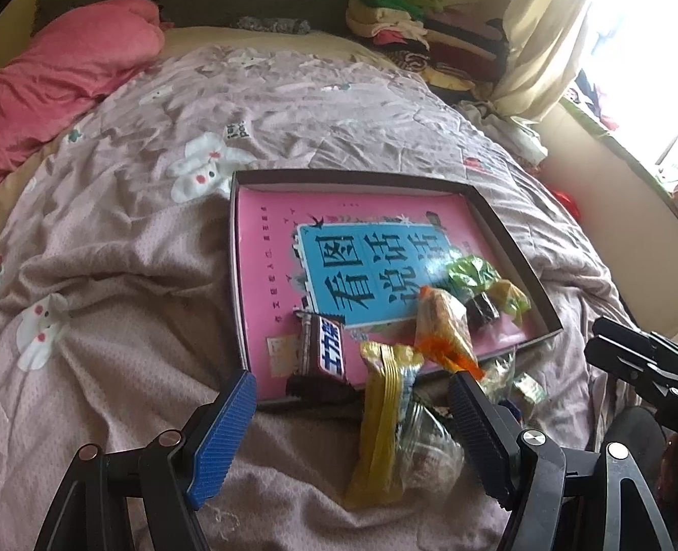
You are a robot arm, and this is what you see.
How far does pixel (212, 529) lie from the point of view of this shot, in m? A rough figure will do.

0.12 meters

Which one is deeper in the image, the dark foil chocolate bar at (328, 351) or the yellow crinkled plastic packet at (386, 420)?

the dark foil chocolate bar

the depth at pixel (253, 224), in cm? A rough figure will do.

28 centimeters

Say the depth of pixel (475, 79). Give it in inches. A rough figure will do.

58 inches

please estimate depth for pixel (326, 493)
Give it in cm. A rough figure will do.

16 centimeters

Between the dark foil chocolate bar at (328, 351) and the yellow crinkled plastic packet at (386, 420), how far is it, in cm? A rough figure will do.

6 centimeters

